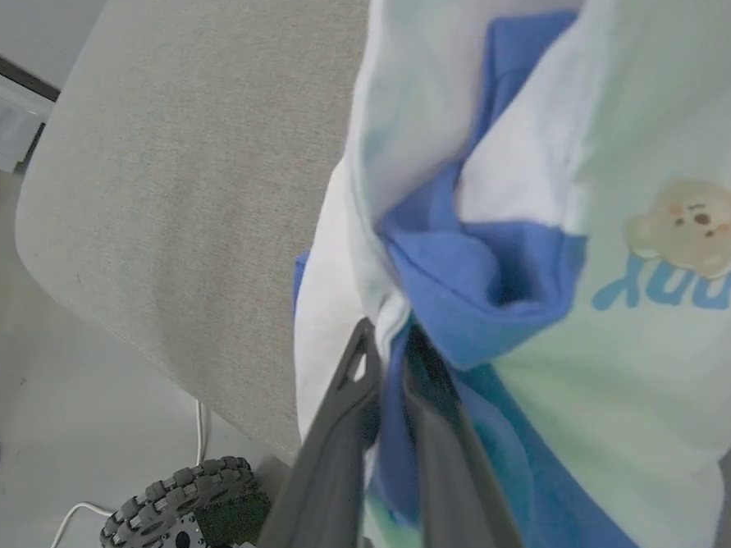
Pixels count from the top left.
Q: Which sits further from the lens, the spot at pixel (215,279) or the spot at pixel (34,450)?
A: The spot at pixel (34,450).
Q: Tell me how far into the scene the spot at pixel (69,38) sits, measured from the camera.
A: 41.5 inches.
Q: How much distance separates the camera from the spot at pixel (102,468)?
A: 34.0 inches.
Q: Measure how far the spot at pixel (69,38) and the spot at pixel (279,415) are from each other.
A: 50.7 inches.
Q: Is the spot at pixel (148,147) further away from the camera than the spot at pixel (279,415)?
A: Yes.
